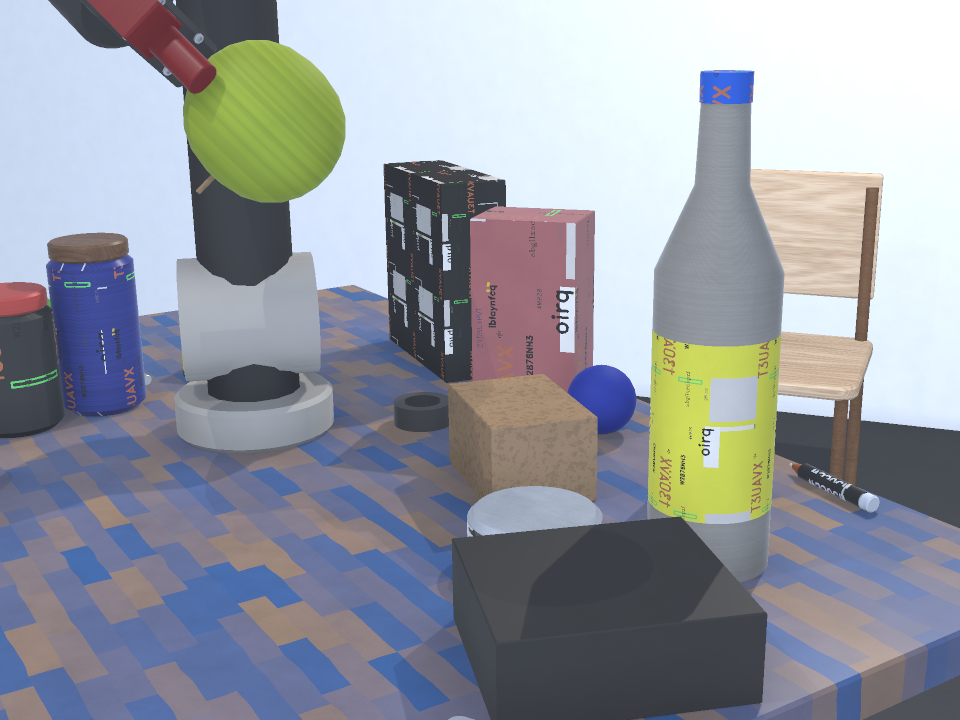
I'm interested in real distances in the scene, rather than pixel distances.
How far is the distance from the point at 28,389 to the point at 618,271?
298.7cm

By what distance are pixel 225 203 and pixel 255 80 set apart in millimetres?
441

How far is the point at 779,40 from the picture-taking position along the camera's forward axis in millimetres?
3476

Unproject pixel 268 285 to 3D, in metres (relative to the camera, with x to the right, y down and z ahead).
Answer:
(-0.167, -0.059, 0.950)

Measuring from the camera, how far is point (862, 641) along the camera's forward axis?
0.664m

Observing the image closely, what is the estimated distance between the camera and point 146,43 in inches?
20.09

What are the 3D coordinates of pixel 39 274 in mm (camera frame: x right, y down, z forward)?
(-1739, -338, 4764)

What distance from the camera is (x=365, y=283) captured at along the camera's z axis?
421.2cm

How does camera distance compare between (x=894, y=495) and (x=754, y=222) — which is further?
(x=894, y=495)

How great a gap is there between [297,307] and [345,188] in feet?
10.678

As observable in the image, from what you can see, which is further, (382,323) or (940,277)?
(940,277)

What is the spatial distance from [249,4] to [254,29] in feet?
0.060

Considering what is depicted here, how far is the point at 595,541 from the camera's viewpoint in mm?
673

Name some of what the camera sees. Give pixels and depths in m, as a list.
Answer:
- box (605, 623): 0.584 m

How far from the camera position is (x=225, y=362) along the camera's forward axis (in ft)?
3.132

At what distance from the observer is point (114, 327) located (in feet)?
3.383

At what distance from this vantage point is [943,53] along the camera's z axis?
3.323 meters

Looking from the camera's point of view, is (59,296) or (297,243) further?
(297,243)
